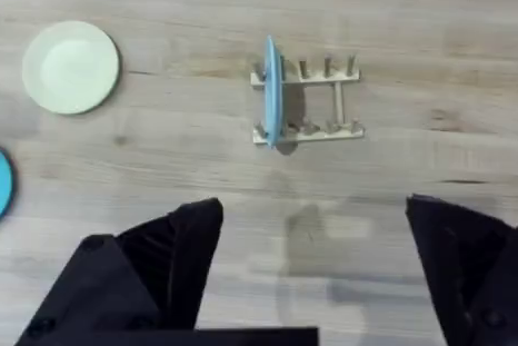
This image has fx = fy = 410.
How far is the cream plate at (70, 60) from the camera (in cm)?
49.5
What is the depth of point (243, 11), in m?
0.496
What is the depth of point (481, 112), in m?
0.481
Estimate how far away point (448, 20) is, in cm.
49.3
